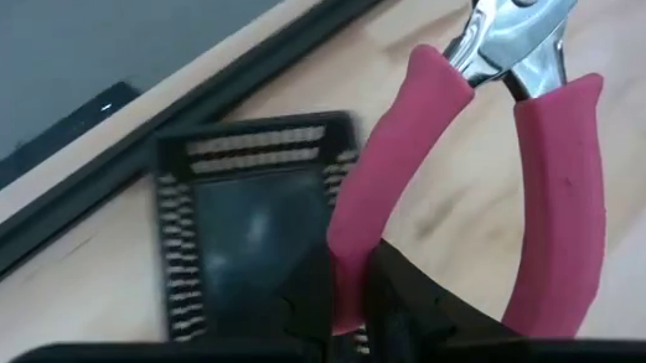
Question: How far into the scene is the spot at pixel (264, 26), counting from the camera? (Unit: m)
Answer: 0.287m

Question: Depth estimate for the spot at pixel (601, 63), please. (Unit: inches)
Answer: 13.0in

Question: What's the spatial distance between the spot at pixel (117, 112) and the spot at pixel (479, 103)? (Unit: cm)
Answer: 25.6cm

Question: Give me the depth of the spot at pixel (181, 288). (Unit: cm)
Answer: 20.3cm

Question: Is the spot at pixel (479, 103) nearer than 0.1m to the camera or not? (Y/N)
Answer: N

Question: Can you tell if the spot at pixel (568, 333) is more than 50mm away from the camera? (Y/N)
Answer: Y

